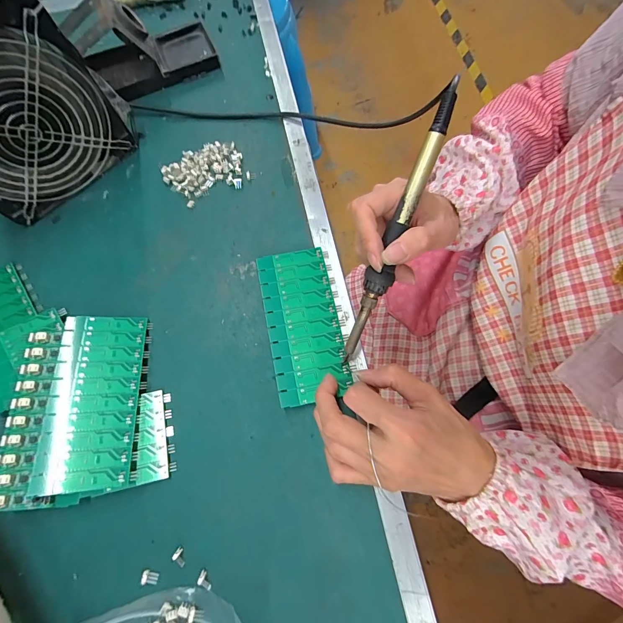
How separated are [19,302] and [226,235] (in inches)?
8.12

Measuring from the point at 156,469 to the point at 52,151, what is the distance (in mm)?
309

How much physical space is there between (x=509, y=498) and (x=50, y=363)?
14.61 inches

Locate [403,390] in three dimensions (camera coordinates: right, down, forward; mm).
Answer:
(68, 58, 248)

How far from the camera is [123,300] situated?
32.6cm

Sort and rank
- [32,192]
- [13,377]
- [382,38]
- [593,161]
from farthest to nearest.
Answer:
[382,38] > [32,192] > [13,377] > [593,161]

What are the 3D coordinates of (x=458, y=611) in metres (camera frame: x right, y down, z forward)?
(0.374, 0.763, 0.851)

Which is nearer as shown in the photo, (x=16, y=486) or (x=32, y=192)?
(x=16, y=486)

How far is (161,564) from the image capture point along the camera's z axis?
253 mm

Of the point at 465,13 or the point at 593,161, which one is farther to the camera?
the point at 465,13

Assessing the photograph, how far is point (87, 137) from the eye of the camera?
1.088ft

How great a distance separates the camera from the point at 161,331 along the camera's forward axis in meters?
0.312

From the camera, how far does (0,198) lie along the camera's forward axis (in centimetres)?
31.8

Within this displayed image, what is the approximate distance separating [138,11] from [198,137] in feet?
0.811

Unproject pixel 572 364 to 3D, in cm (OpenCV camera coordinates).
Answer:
(17.4, 3.6, 22.4)

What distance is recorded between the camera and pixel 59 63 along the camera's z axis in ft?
0.926

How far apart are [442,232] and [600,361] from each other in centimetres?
12.8

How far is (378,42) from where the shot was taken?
1508 mm

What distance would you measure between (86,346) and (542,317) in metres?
0.367

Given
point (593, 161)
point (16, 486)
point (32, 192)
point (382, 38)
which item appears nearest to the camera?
point (593, 161)

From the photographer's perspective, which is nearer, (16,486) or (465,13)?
(16,486)

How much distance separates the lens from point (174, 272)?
0.329 m

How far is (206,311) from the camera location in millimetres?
316
